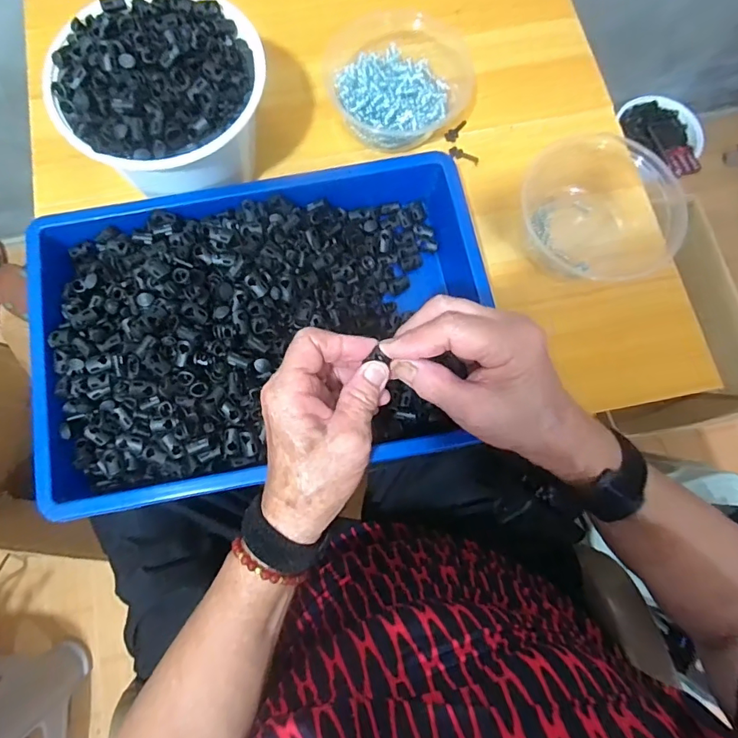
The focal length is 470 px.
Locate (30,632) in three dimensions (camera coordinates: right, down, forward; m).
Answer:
(-0.626, 0.482, 0.814)

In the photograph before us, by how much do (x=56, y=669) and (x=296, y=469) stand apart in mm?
802

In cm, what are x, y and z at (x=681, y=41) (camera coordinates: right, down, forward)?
(55.6, -59.3, 88.3)

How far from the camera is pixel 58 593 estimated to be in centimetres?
82.4

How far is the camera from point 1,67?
0.56 meters

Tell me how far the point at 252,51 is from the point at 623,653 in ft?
1.87

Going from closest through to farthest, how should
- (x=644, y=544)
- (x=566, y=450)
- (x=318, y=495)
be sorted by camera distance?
(x=318, y=495), (x=566, y=450), (x=644, y=544)

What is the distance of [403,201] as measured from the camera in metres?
0.45

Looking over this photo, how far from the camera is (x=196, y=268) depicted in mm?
367

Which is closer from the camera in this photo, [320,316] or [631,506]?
[631,506]

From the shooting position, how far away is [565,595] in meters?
0.44

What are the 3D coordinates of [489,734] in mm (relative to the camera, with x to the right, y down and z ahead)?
(61, 192, 260)

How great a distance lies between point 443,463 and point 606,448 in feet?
0.69

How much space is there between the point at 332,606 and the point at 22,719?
652mm

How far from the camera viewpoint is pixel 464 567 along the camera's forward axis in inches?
16.00

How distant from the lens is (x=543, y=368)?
28.7 centimetres

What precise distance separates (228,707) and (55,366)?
268 mm

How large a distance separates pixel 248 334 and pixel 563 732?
0.989 ft

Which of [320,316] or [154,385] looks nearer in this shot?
[154,385]

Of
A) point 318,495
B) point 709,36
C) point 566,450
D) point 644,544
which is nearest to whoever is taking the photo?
point 318,495

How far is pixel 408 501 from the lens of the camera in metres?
0.52

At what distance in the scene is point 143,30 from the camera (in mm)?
337
